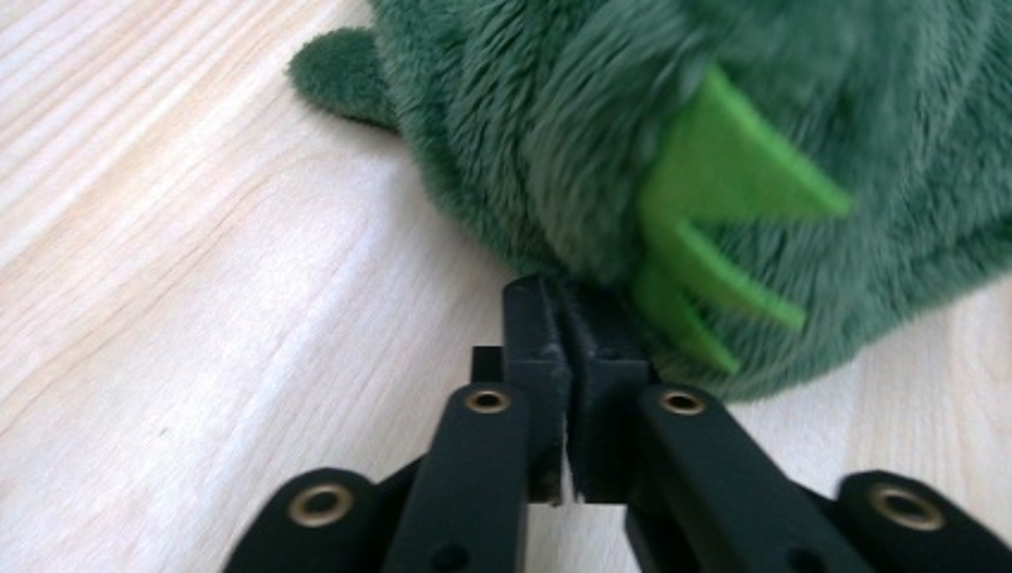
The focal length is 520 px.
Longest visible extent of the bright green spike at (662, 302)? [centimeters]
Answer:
2.2cm.
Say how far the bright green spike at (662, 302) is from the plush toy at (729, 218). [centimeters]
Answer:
1.6cm.
